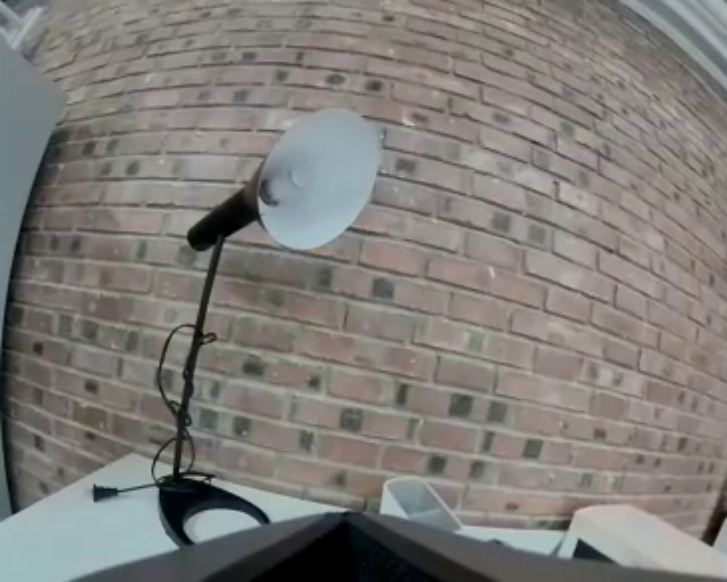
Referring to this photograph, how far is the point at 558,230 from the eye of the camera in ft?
1.853

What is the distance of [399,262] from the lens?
1.730 feet

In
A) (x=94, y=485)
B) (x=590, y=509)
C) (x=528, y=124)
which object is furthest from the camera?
(x=528, y=124)

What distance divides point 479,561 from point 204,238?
46.8 cm

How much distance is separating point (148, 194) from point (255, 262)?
27.5 cm

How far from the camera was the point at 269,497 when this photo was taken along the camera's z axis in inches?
16.54

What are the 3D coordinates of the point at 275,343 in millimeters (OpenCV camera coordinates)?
(-148, 86, 489)

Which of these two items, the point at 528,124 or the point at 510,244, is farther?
the point at 528,124

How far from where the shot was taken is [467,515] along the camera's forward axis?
45.9cm

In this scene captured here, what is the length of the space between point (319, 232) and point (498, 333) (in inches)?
14.34

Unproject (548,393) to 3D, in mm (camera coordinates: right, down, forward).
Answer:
(362, 181, 511)

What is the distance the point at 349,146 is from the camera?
0.325m

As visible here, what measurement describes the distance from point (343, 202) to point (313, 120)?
0.109 metres

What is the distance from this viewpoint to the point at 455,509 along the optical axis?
1.511ft

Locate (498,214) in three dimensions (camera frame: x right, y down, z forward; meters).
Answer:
(0.252, -0.151, 0.558)

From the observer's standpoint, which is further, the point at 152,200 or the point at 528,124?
the point at 528,124

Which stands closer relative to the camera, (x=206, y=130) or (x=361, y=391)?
(x=361, y=391)

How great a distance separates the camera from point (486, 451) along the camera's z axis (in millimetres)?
484

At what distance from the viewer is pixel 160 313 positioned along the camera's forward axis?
18.99 inches

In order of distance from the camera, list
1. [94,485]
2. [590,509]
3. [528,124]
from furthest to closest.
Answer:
[528,124] > [590,509] > [94,485]

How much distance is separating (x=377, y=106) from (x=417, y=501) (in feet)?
2.397

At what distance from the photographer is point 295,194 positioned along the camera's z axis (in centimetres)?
35.2

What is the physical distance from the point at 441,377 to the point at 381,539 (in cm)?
45.8
